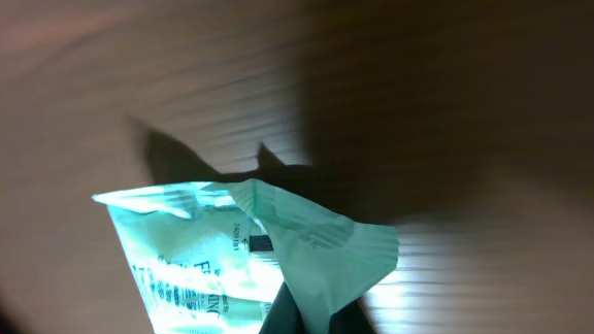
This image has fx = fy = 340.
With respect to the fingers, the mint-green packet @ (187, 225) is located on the left.
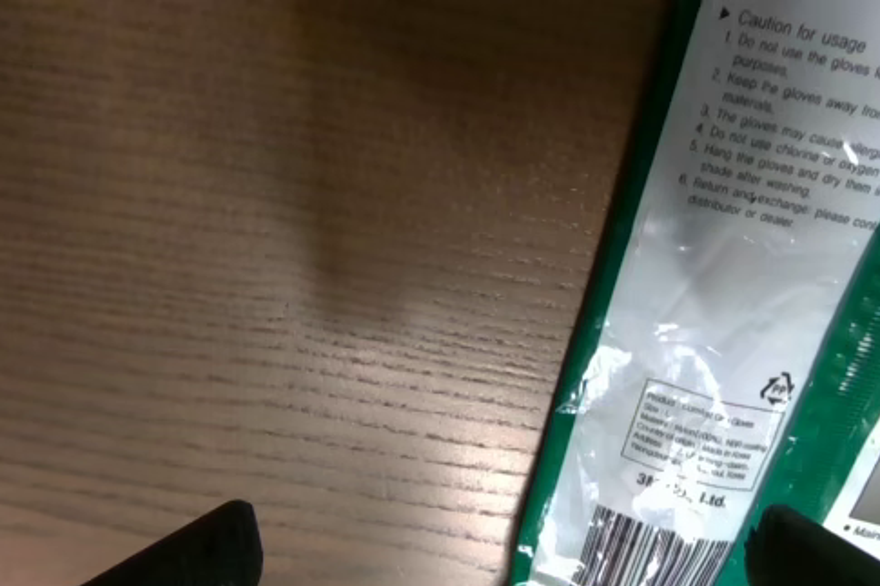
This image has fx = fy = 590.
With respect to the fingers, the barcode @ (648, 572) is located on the right.
